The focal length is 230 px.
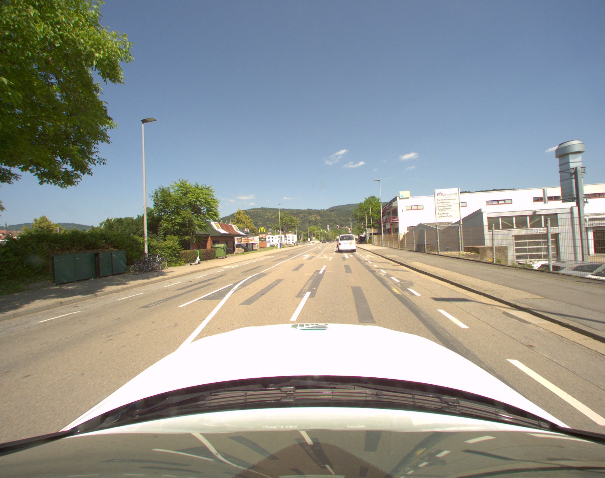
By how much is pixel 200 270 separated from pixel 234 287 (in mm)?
7385

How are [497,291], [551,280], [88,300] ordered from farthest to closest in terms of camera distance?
[88,300] → [551,280] → [497,291]

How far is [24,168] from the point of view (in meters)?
9.40

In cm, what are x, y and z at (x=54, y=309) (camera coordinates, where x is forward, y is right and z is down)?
(661, -737, 208)

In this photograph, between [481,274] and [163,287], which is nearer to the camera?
[481,274]

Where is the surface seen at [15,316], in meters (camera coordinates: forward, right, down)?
(5.89, -7.59, 2.03)

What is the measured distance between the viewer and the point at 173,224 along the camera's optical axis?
1697 cm

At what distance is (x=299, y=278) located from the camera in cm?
867

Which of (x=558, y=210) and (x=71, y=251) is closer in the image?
(x=71, y=251)

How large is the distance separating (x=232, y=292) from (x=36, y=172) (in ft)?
35.4

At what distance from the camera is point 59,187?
33.3 ft

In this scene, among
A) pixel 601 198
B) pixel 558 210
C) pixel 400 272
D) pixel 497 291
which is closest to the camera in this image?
pixel 497 291

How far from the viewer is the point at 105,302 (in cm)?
692

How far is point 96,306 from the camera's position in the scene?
21.7ft

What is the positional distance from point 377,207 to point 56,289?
5072cm

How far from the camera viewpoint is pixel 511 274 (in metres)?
7.06

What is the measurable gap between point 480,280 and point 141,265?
1554 cm

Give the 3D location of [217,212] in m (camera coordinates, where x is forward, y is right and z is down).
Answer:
(21.80, -8.61, -2.43)

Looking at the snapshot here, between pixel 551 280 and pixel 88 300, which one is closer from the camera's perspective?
pixel 551 280

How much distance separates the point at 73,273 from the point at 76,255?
2.46 ft

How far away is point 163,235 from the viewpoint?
16266mm

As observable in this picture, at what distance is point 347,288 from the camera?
6.71 meters

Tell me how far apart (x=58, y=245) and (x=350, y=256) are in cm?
1695
